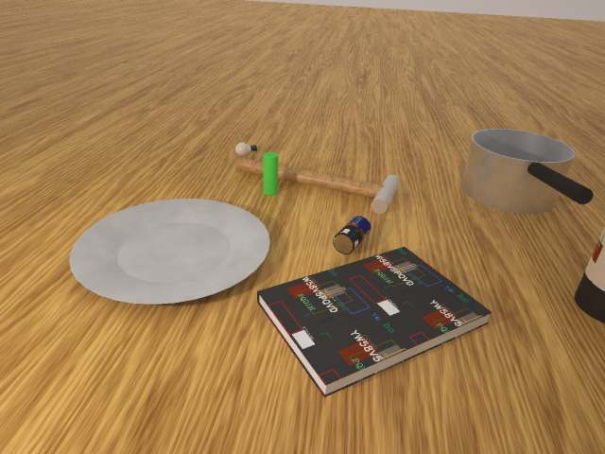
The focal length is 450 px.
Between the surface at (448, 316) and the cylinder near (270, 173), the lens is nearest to the surface at (448, 316).
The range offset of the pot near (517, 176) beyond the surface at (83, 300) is 208 millimeters.
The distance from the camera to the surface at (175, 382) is 431 millimeters.
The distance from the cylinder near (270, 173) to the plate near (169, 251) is 231 millimeters.
